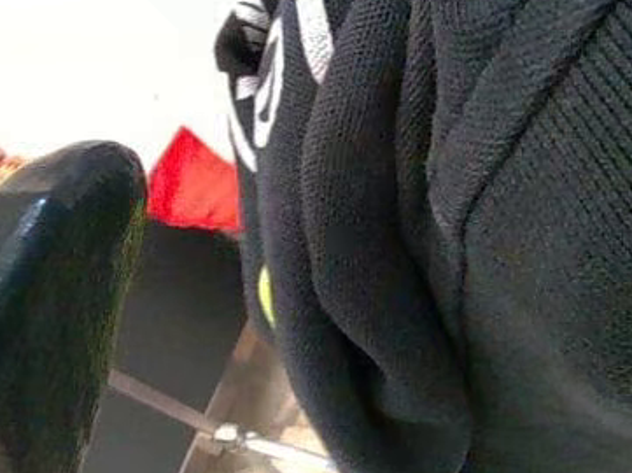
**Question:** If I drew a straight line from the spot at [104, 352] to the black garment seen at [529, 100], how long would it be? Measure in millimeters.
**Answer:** 55 mm

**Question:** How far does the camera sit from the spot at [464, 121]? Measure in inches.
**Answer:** 3.2 in

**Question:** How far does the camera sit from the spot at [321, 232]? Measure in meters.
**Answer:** 0.114 m

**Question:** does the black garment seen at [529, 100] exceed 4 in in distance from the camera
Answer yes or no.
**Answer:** no

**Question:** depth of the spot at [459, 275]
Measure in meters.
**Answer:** 0.102 m

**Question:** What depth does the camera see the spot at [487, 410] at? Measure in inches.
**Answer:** 5.2 in

